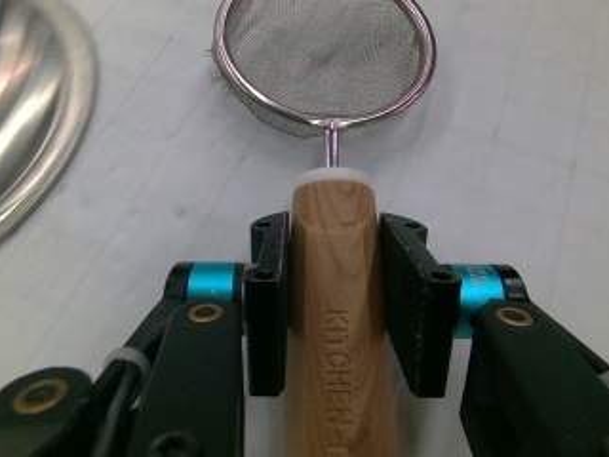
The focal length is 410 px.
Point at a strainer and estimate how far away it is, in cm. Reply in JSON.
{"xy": [324, 65], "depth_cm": 13.4}
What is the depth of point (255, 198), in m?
0.125
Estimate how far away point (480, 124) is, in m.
0.136
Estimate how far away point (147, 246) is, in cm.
11.9
